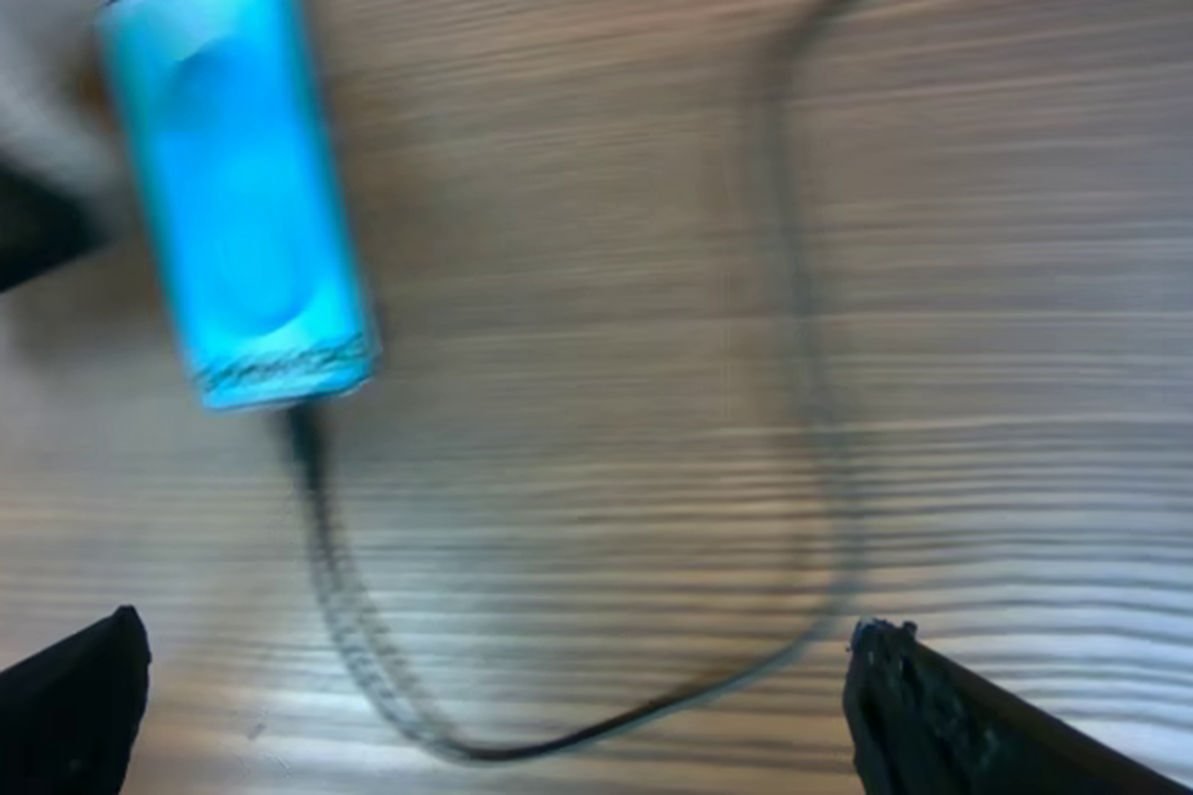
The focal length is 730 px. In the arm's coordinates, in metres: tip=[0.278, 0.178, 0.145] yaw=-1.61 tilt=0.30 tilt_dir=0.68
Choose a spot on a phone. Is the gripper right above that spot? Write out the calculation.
Phone: at (204, 45)
Where the gripper would land: (592, 401)
Error right in the image ≈ -0.130 m
Error up in the image ≈ 0.116 m
Image right, in the arm's axes = (cos(yaw), sin(yaw)) = (cos(-1.61), sin(-1.61)) = (-0.039, -0.999)
Image up, in the arm's axes = (-sin(yaw), cos(yaw)) = (0.999, -0.039)
Move = error right × image right + error up × image up = -0.130 × (-0.039, -0.999) + 0.116 × (0.999, -0.039) = (0.121, 0.125) m
Goal = tip + move = (0.278, 0.178) + (0.121, 0.125) = (0.399, 0.303) m
Length of the move = √(0.121² + 0.125²) = 0.174 m
Lined up (within 0.02 m)? 0.174 ≥ 0.02, so no
